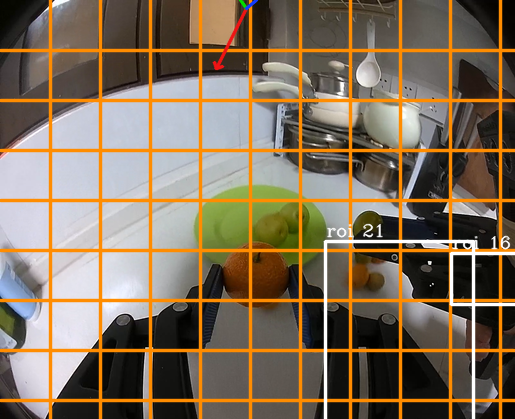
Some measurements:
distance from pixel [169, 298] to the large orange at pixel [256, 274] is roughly 8 inches
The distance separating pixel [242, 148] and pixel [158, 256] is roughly 14 inches.
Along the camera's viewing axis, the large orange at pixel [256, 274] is 4 inches out.
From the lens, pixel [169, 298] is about 9 inches away.
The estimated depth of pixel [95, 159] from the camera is 10 inches.
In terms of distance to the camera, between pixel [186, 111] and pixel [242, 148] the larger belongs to pixel [242, 148].
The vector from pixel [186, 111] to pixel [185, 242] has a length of 10 inches.
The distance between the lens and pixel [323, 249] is 12 inches.
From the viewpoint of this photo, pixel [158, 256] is 11 inches away.
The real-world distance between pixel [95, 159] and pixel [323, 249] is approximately 16 inches.
